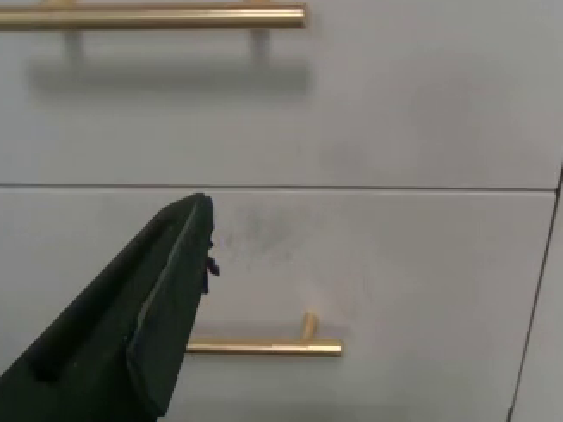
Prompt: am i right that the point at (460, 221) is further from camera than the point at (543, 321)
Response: No.

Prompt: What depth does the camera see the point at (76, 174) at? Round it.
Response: 0.38 metres.

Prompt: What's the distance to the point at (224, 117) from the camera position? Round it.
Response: 0.33 metres.

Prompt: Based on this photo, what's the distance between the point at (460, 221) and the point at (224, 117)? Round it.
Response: 0.16 metres.

